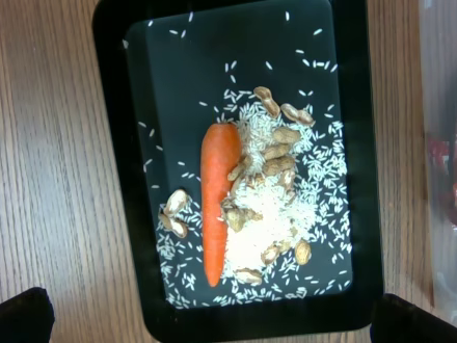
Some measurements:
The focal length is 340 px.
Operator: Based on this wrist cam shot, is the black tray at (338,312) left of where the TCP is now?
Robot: no
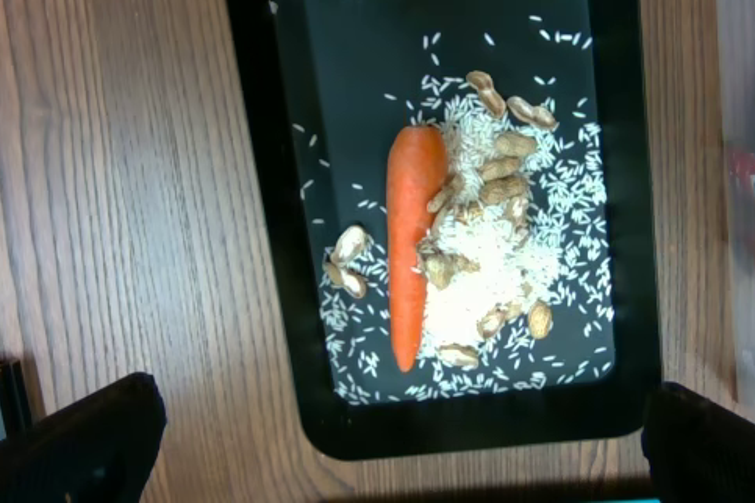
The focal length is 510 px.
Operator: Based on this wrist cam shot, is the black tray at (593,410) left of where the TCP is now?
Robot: no
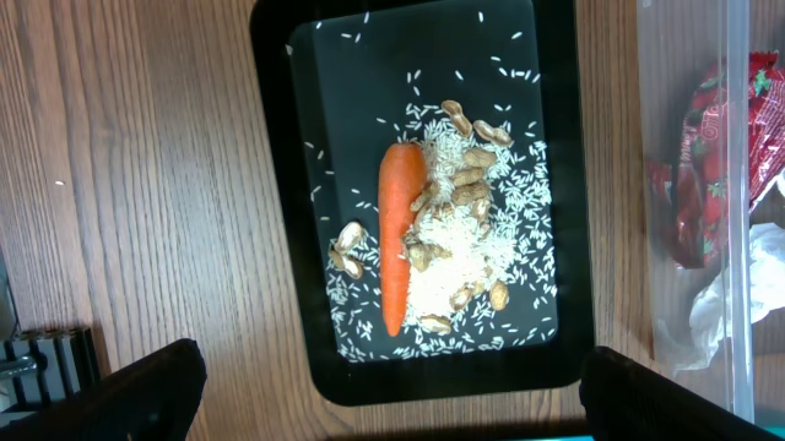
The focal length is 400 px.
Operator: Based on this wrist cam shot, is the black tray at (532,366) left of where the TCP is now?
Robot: no
